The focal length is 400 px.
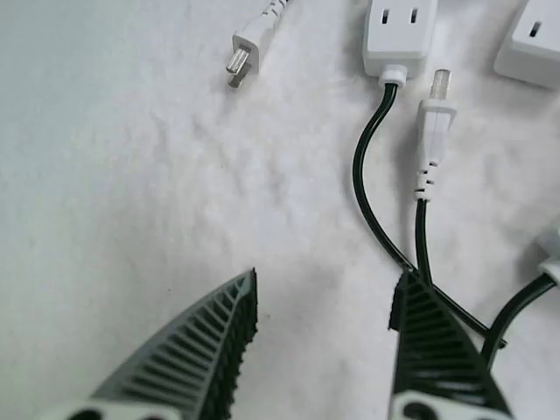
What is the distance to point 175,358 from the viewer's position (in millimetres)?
85

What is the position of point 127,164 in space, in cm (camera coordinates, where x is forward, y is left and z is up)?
(18.4, 6.7, 1.9)

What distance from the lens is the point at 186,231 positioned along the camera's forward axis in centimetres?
16.9

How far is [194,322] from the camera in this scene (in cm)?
9.5

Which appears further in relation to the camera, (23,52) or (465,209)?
(23,52)

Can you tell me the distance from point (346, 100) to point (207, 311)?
106 millimetres

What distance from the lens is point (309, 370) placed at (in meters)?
0.14

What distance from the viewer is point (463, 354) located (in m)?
0.09

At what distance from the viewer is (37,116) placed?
0.20 m

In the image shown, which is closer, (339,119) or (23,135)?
(339,119)

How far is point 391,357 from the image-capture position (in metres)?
0.14

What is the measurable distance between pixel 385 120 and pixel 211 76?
81 mm

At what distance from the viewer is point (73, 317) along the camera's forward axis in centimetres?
17.4

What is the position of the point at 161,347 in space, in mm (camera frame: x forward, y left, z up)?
(87, 24, -31)

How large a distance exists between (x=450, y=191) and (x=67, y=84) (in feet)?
0.62

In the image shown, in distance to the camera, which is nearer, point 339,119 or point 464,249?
point 464,249

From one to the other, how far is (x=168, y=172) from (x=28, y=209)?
0.07 m
